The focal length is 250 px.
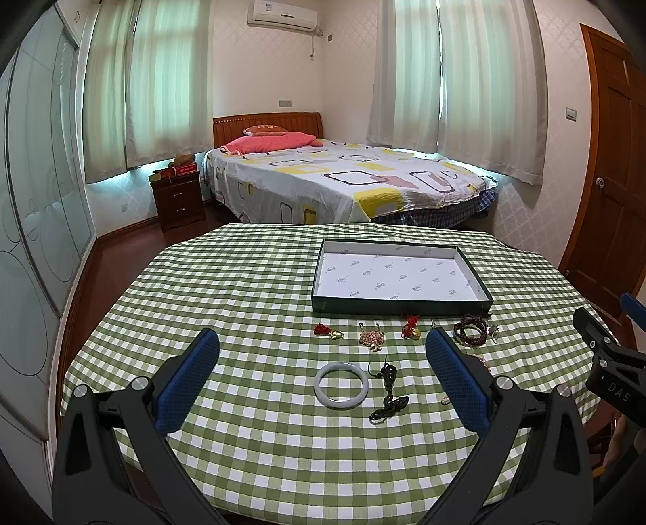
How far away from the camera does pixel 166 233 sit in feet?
6.244

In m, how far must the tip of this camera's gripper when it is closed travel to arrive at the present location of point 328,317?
0.279

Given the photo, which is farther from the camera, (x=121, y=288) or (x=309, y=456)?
(x=121, y=288)

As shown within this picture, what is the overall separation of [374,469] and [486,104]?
2023mm

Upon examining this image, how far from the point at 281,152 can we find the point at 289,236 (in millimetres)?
1562

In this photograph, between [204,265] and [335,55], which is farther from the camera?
[335,55]

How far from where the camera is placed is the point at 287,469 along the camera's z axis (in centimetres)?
19.2

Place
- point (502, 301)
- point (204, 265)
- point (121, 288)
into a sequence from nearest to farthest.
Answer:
point (502, 301), point (204, 265), point (121, 288)

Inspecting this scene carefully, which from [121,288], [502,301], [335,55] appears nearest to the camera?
[502,301]

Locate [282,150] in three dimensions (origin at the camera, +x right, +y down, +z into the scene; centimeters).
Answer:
(-36.3, -99.6, 206.6)

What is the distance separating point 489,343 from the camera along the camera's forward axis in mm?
330

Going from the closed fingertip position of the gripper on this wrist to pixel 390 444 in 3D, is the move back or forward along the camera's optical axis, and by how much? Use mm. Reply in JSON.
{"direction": "forward", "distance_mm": 85}

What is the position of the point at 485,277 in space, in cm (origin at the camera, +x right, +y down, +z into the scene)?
(38.0, 3.7, 49.4)

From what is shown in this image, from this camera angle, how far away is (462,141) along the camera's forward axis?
1.521 m

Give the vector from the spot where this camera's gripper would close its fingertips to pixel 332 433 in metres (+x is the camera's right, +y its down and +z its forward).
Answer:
(0.010, 0.160, 0.103)

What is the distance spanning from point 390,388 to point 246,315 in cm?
25.8

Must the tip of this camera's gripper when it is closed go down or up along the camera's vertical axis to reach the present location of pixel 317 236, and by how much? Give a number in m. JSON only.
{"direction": "up", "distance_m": 0.100}

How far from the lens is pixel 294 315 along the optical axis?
408mm

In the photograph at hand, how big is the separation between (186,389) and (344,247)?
51.6 centimetres

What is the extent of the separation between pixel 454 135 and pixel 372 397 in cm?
197.4

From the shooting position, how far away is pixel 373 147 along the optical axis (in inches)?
88.43

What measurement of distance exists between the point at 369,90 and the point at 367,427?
106.58 inches

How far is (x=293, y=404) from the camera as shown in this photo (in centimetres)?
26.7

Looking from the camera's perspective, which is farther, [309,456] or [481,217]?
[481,217]

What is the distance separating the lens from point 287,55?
215.6 cm

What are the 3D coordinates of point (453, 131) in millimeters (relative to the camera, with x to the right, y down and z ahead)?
(1012, -1007, 1548)

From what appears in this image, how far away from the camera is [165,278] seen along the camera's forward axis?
0.485 metres
